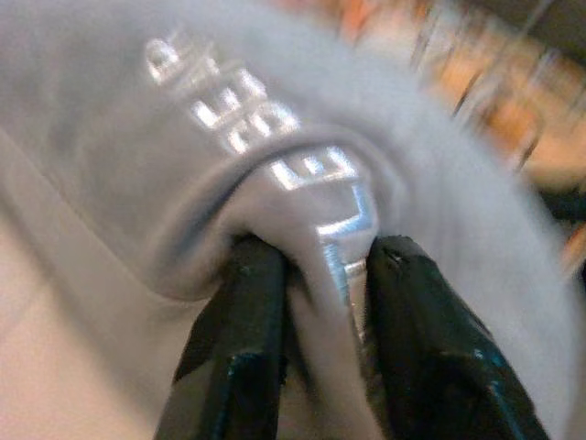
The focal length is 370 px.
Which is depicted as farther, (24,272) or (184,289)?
(24,272)

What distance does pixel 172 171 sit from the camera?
102mm

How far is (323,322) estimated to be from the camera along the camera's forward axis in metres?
0.07

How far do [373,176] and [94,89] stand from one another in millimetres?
92

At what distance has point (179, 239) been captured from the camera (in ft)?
0.32

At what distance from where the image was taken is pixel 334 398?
7.5cm

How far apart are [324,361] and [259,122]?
0.197ft

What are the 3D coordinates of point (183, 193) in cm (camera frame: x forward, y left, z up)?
(9.8, 3.0, 0.7)

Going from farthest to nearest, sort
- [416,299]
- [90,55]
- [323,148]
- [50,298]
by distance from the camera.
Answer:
[50,298] → [90,55] → [323,148] → [416,299]

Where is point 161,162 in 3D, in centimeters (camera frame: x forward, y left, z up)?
(10.4, 3.8, 1.7)

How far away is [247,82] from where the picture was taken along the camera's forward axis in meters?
0.11

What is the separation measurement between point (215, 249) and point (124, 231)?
0.04 m

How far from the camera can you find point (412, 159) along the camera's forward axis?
0.12 meters

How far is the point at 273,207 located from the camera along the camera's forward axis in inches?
3.22

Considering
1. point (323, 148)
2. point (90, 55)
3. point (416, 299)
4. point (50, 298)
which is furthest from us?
point (50, 298)

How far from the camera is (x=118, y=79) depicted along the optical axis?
0.12 metres

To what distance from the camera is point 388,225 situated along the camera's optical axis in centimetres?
10.7

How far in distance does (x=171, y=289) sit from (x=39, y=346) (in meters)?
0.15

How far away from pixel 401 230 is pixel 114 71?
0.332 feet

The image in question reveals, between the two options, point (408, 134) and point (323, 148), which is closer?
point (323, 148)

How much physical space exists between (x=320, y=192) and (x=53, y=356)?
0.19m

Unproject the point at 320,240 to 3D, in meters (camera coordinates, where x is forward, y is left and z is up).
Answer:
(0.078, -0.005, -0.004)
